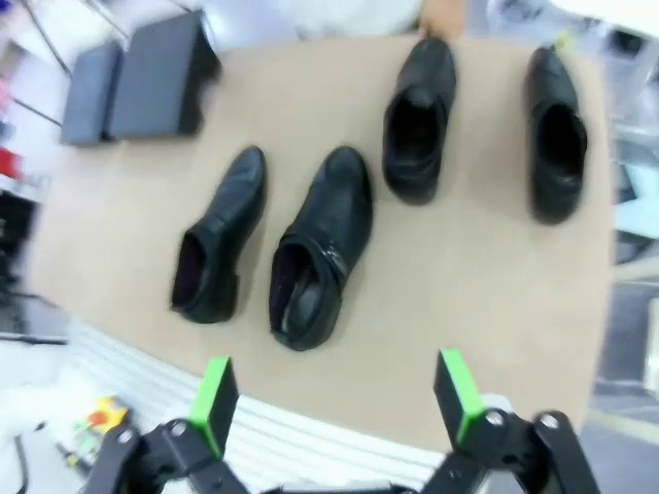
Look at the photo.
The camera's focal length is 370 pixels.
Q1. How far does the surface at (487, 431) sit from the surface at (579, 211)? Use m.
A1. 0.428 meters

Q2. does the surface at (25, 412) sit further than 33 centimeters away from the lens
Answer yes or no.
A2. yes

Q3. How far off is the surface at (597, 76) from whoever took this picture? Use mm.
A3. 411 millimeters

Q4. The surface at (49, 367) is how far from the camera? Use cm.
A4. 93.7 centimeters

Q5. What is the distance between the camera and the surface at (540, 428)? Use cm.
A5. 8.5 centimeters

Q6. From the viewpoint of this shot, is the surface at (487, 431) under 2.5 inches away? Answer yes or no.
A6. no

